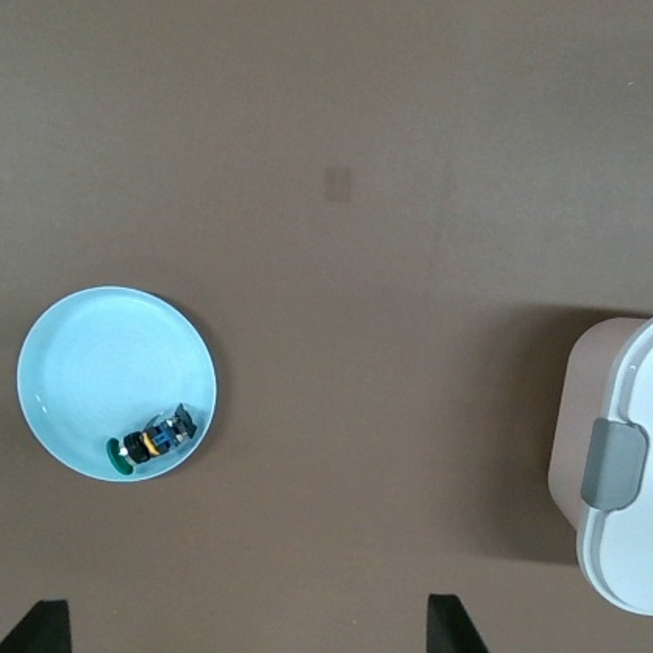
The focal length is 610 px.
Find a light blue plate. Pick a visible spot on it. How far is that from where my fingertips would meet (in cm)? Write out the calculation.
Where the fingertips would meet: pixel (252, 609), depth ≈ 16.4 cm
Light blue plate: pixel (110, 358), depth ≈ 56.9 cm
Forward = object depth − fingertip depth = 56.9 − 16.4 = 40.5 cm
Right of the fingertips ≈ -15.9 cm
Down from the fingertips ≈ -8.3 cm
Distance = √(forward² + right² + down²) = √(40.5² + (-15.9)² + (-8.3)²) = 44.3 cm
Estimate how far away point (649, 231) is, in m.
0.540
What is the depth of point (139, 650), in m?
0.633
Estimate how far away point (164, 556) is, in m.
0.611
